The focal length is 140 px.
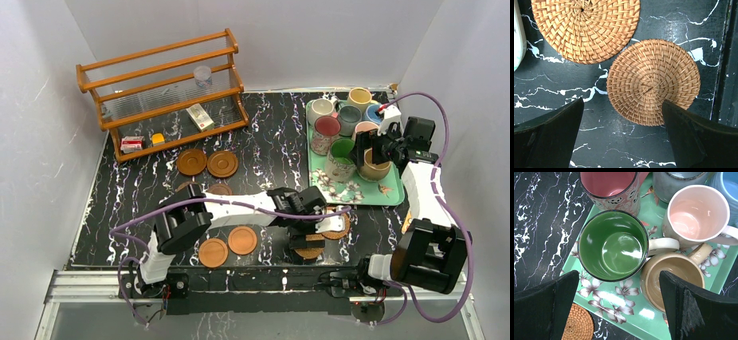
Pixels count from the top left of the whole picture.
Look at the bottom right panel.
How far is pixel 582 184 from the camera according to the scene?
0.195m

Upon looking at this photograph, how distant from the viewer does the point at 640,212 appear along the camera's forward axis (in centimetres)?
30.3

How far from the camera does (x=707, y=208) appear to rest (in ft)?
0.753

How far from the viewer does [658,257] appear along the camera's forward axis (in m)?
0.210

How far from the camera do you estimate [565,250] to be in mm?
321

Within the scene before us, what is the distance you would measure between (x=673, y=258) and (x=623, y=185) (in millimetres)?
179

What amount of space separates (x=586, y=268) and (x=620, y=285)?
119mm

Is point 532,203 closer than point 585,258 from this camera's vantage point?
No

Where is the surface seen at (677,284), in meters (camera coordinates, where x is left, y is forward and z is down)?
(-0.038, 0.100, 0.020)

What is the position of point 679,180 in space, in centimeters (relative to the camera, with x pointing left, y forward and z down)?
(-8.3, 21.3, -11.9)

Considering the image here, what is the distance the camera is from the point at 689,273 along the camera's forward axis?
224 mm

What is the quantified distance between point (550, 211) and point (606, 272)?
0.701 feet

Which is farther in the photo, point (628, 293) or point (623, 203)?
point (628, 293)

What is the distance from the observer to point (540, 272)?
1.062 feet

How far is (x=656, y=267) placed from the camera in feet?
0.867

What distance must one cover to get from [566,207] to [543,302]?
303 millimetres

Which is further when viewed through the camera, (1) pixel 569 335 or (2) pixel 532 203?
(2) pixel 532 203

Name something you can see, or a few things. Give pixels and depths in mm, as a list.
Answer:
- green cup (613, 245): 290 mm
- wicker coaster (578, 326): 297 mm
